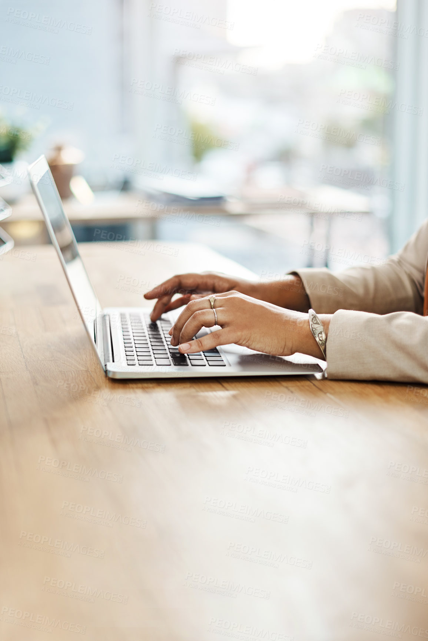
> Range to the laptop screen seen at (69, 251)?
About 107.6 centimetres
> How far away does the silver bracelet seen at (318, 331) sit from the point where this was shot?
About 96.4 centimetres
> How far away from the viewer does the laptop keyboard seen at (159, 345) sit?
About 102.4 centimetres
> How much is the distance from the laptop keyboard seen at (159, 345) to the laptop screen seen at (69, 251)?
About 16.2 centimetres
